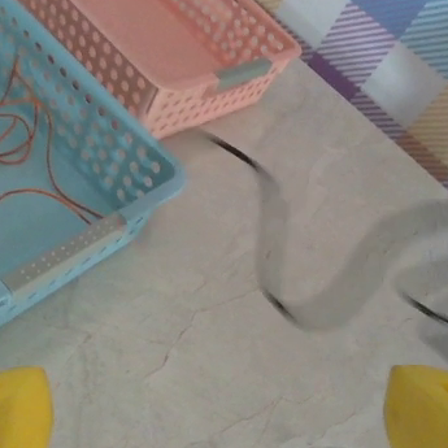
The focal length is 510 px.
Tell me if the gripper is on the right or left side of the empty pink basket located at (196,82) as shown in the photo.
Right
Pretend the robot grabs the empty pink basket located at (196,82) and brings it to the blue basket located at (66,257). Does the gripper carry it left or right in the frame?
Left
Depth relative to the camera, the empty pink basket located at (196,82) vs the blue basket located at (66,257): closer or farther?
Farther
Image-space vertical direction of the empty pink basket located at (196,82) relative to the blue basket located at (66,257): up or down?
Up
